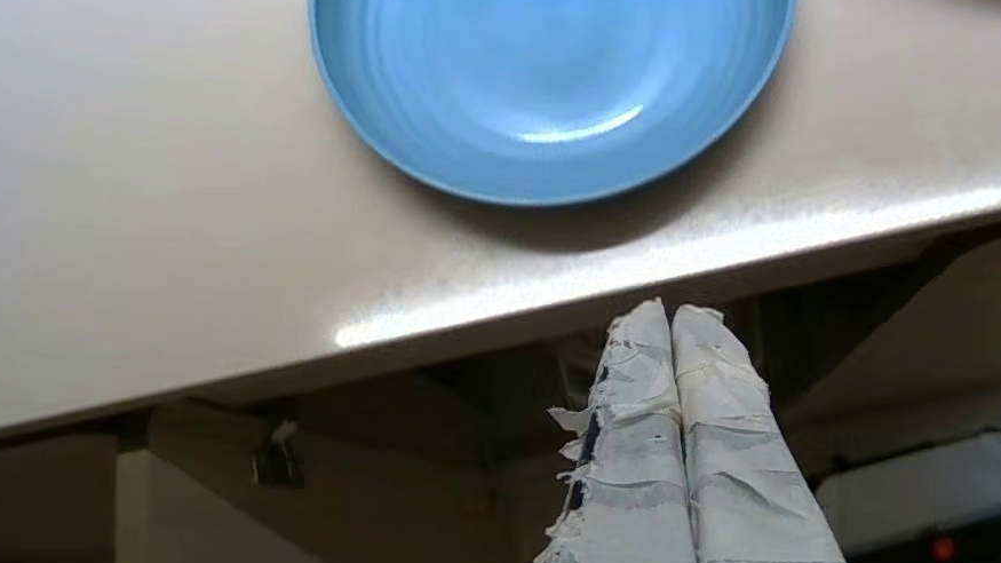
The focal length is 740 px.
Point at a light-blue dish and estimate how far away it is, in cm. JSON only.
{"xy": [538, 78], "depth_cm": 30.5}
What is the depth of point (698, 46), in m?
0.301
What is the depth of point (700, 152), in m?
0.268
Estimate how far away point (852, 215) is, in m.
0.281
